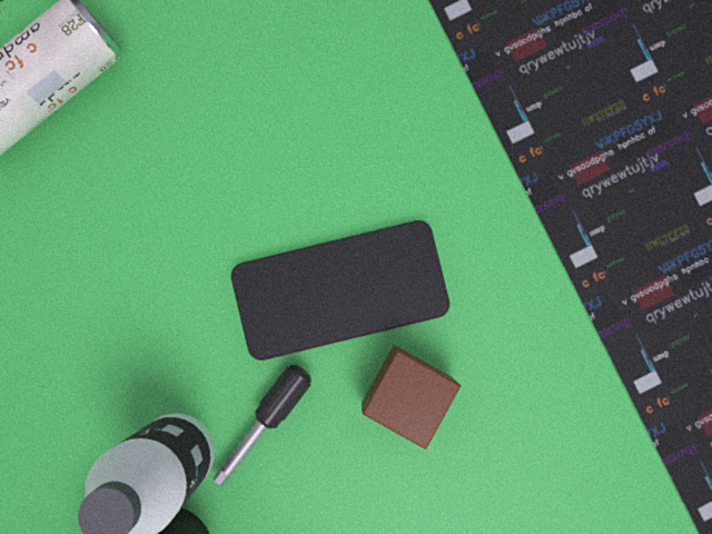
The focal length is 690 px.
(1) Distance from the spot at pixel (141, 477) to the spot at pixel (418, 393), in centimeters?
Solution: 18.2 cm
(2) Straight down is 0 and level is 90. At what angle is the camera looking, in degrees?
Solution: 2°
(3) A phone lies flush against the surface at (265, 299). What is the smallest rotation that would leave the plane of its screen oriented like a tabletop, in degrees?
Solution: 0°
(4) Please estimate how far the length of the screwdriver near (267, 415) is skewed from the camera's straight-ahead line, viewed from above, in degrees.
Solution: 39°
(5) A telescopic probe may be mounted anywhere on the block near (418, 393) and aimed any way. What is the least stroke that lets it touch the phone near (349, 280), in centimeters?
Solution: 1.1 cm
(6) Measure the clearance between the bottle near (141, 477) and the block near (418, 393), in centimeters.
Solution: 11.4 cm
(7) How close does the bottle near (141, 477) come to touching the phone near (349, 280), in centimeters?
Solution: 6.2 cm
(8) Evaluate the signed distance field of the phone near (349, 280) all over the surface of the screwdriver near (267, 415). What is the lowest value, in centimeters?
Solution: 0.8 cm
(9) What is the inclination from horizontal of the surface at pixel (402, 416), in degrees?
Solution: 0°
